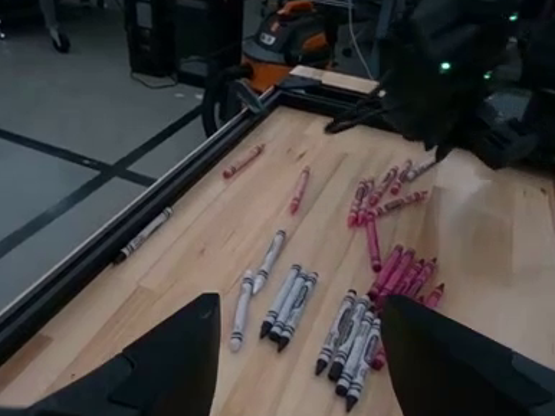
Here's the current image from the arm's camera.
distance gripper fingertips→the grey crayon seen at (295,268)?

~30.8 centimeters

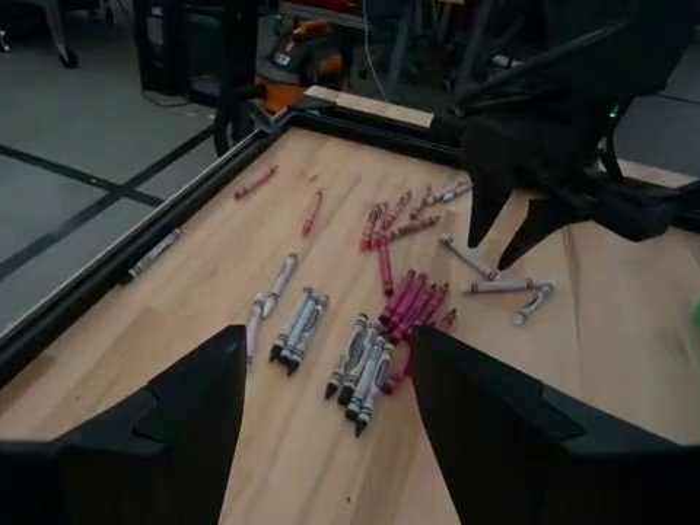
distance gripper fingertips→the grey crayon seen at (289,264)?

~33.6 centimeters

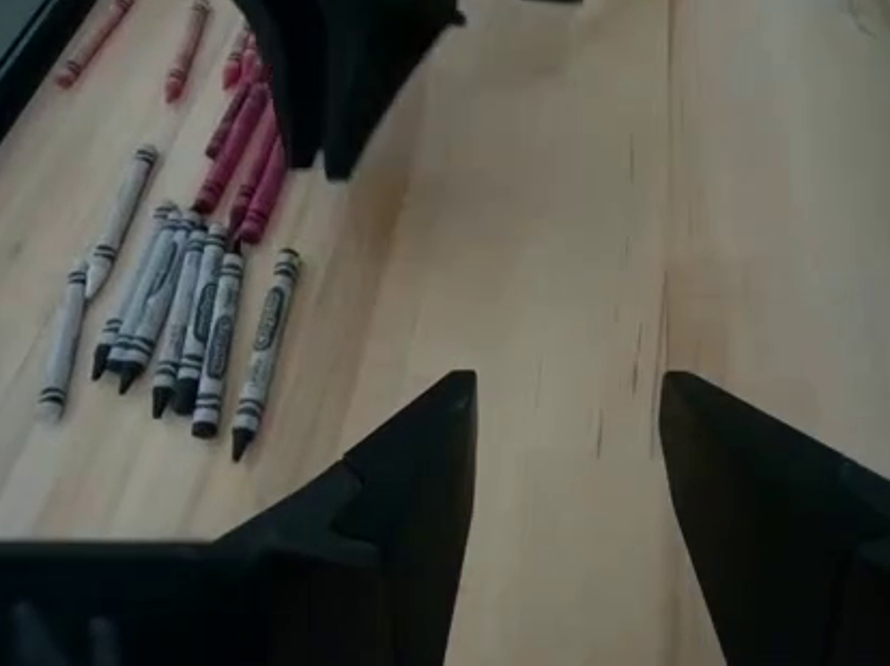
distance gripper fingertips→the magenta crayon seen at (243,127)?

~29.7 centimeters

